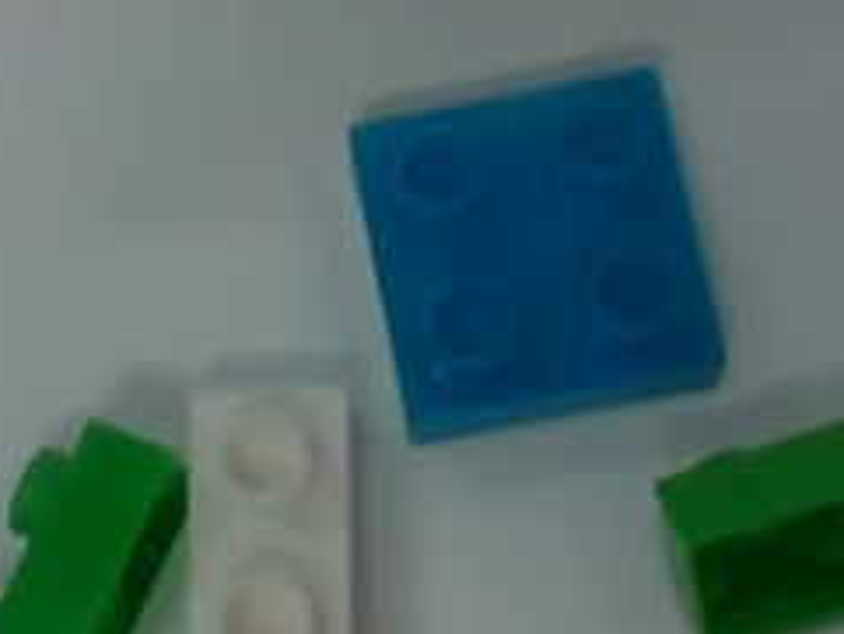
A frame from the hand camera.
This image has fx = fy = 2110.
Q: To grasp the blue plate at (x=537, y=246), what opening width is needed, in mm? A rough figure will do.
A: 31 millimetres.
